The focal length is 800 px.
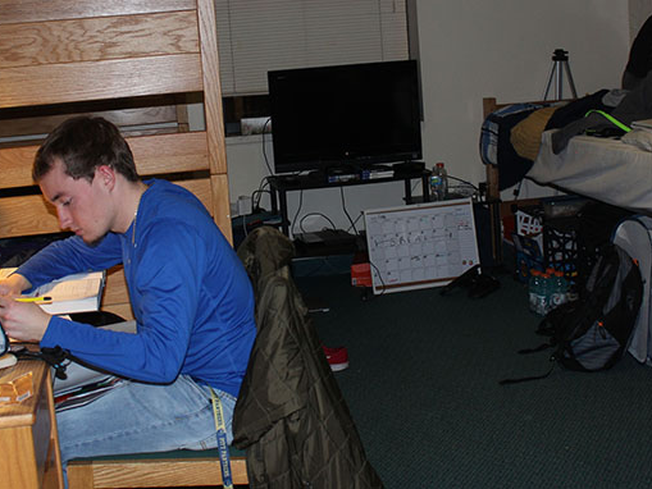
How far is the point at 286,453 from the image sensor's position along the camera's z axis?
1.62m

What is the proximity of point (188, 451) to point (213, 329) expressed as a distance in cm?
27

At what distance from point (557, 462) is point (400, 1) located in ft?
11.7

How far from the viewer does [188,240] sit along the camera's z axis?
162 cm

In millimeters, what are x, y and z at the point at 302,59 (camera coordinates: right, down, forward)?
(-148, -1184, 5132)

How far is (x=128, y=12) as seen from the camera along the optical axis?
95.9 inches

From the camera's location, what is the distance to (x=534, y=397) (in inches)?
116

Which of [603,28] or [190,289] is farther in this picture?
[603,28]

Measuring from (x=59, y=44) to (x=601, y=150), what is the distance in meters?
2.34

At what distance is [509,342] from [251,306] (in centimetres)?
200

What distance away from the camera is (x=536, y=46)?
530cm

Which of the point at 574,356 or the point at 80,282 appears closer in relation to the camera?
the point at 80,282

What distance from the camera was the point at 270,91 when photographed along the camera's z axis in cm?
465

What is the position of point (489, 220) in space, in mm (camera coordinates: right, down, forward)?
(969, -140, 4745)

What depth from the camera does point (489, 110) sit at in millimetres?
5100

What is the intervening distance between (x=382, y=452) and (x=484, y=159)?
2783mm

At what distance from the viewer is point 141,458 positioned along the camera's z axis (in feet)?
5.67

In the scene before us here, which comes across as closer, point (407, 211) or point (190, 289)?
point (190, 289)

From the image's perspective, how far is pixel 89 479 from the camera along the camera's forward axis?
1.73 metres

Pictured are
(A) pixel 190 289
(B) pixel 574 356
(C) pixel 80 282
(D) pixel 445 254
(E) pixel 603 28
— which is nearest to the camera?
(A) pixel 190 289

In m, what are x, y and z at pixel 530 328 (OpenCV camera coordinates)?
(0.94, 0.39, 3.70)

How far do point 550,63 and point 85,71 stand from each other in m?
3.69

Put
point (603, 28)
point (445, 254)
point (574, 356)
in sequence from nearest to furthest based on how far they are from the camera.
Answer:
point (574, 356) → point (445, 254) → point (603, 28)
